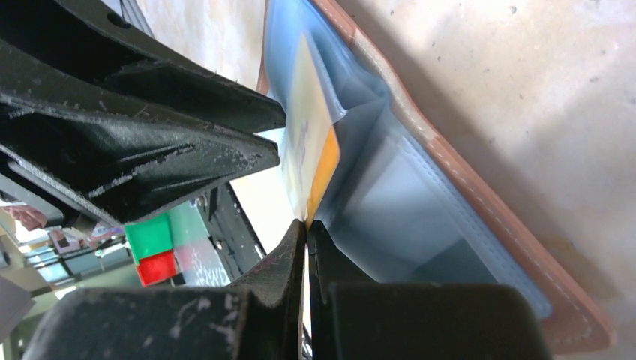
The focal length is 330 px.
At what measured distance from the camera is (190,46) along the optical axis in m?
0.276

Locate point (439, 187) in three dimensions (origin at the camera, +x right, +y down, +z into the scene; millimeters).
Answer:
(36, 1, 95)

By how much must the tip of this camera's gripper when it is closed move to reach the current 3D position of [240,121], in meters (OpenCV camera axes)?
(-0.034, -0.050, 0.010)

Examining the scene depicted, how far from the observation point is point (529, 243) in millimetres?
82

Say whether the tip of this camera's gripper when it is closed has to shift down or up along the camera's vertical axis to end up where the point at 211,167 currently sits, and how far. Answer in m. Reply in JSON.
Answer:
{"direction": "up", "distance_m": 0.027}

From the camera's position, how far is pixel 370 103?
10.2 centimetres

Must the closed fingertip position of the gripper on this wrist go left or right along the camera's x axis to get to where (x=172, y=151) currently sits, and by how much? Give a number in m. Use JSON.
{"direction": "left", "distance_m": 0.056}

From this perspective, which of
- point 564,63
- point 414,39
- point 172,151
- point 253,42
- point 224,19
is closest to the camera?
point 564,63

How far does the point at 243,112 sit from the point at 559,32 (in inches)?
4.85

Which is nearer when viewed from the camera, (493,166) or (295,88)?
(493,166)

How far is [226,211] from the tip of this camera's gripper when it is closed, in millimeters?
185

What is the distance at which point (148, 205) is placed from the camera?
5.87 inches

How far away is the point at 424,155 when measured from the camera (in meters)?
0.098

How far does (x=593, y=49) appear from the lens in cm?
6.3

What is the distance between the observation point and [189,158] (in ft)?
0.450

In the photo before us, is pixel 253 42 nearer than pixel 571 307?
No

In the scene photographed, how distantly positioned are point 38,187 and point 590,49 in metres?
0.184

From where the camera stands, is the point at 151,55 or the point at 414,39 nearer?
the point at 414,39

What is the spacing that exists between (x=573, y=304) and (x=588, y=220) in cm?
2.2

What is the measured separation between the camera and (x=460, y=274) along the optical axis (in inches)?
3.81

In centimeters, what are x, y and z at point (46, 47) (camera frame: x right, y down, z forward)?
(-11.1, -5.5, 13.1)

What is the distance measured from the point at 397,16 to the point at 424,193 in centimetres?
5.5

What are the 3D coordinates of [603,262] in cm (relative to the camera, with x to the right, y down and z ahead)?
(6.3, 1.8, 7.1)

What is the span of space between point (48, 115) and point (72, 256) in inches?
201.30

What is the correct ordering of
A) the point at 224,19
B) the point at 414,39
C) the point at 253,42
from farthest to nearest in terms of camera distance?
the point at 224,19 > the point at 253,42 > the point at 414,39

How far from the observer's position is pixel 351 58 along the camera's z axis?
106 millimetres

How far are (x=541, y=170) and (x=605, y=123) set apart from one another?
0.016 m
